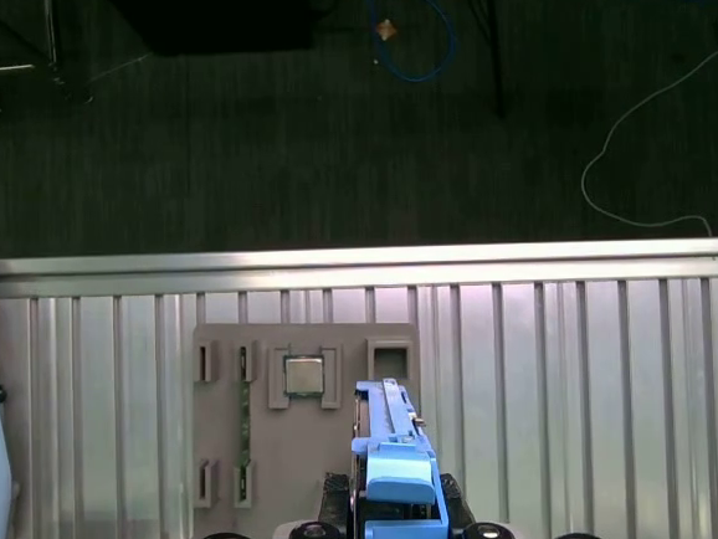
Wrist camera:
**Give me the depth of the spot at 667,280. Answer in cm.**
46.1 cm or so.

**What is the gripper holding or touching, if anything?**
The gripper appears to be holding a light blue object between its black fingers.

**Report the depth value at the spot at 167,263. Answer in cm.**
Around 45.9 cm.

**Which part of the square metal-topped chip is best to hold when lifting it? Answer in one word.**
Edges

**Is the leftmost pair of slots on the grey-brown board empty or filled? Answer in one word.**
Empty

**The spot at 639,76 nearer to the lens than the grey fixture at 301,455? Return a boolean.**
false

